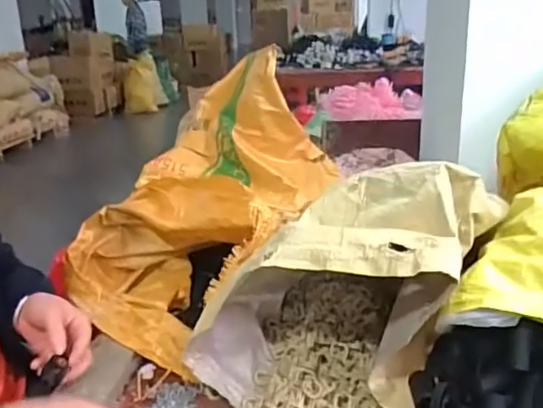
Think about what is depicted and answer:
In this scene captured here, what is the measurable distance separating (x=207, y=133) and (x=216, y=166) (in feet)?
0.236

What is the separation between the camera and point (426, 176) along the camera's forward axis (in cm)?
65.7

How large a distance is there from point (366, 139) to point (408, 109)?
1.124 feet

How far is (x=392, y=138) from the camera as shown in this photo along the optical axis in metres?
1.629

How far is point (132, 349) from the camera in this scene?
780 millimetres

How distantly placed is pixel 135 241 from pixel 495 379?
2.128 ft

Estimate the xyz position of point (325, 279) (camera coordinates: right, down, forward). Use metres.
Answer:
(0.079, 0.109, 0.829)

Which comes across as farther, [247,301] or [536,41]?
[536,41]

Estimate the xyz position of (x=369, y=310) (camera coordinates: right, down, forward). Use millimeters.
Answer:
(136, 147, 788)

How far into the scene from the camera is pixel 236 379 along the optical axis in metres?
0.723

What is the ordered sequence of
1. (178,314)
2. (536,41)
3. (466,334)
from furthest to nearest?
(536,41) → (178,314) → (466,334)

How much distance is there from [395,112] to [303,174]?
0.864 metres

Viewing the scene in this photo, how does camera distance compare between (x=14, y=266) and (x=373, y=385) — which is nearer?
(x=373, y=385)

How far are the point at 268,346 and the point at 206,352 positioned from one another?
0.305 ft

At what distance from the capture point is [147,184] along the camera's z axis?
1.030 m

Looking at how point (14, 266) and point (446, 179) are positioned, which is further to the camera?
point (14, 266)

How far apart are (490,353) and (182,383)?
0.388 m

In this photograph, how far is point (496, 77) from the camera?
4.128 feet

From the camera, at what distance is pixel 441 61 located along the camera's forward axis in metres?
1.419

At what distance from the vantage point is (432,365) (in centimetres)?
67.4

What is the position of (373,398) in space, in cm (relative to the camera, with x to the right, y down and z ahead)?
(12.3, 23.3, 68.5)

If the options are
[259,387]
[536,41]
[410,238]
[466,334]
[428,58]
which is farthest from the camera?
[428,58]

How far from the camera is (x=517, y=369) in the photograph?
60.9 centimetres
